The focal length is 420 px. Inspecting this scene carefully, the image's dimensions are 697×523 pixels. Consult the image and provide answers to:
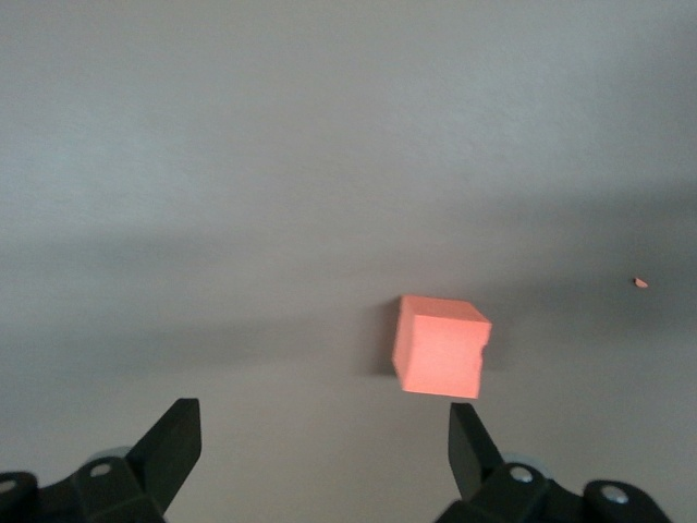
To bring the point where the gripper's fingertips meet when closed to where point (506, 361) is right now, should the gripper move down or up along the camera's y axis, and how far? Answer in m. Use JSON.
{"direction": "down", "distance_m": 0.024}

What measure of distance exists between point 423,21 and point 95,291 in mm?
351

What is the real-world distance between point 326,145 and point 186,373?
9.24 inches

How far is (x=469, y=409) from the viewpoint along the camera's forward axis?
143mm

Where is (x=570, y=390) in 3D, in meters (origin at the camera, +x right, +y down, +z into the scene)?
(0.204, 0.116, 0.391)

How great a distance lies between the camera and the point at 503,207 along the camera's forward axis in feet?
1.171

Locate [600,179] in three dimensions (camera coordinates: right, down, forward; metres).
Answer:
(0.211, -0.074, 0.355)

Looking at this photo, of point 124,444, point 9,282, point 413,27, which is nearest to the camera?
point 413,27

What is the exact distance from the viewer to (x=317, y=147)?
0.343 meters

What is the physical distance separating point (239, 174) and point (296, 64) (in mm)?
98

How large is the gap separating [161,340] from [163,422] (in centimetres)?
26.5

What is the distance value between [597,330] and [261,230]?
31.3cm

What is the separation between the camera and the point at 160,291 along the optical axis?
1.190ft

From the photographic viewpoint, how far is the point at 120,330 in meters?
0.368

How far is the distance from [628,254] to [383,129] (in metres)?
0.241

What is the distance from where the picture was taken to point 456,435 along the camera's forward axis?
0.456 ft

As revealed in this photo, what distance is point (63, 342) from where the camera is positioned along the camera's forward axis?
0.369m

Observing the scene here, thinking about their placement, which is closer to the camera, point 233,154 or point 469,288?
point 233,154

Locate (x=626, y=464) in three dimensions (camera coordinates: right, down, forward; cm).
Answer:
(26.7, 19.3, 40.7)

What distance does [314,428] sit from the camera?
15.40 inches

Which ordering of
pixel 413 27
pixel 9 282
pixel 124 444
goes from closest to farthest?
pixel 413 27 < pixel 9 282 < pixel 124 444

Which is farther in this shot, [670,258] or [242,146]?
[670,258]

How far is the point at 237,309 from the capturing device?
36.8 centimetres

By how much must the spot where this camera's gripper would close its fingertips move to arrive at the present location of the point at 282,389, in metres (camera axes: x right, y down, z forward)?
(-0.053, 0.050, 0.219)

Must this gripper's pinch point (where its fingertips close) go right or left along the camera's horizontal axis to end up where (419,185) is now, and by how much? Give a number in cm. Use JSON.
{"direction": "right", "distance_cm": 6.7}

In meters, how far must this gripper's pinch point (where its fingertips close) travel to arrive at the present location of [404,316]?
0.198

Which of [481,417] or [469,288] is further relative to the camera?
[481,417]
